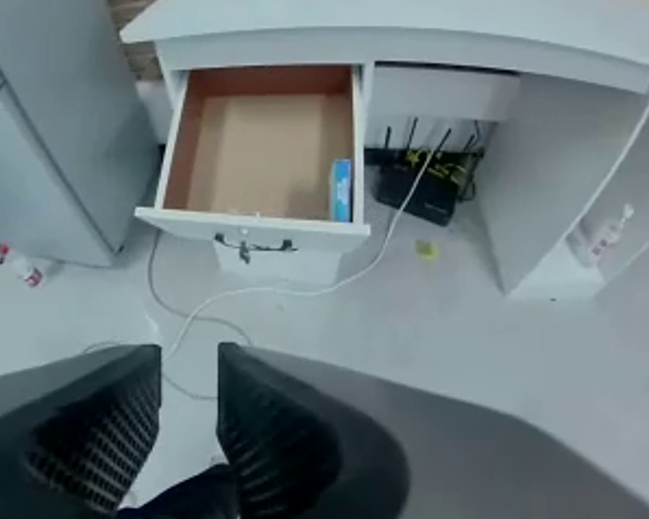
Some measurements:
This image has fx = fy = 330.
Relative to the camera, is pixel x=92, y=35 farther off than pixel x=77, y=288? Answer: no
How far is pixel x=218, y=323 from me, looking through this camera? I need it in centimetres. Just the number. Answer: 113.2
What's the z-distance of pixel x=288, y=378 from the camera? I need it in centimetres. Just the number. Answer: 9.0
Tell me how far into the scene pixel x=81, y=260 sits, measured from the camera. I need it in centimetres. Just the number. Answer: 104.7
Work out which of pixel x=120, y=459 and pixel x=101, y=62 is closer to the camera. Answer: pixel x=120, y=459
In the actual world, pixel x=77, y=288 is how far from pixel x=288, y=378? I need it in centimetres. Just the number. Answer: 137.0
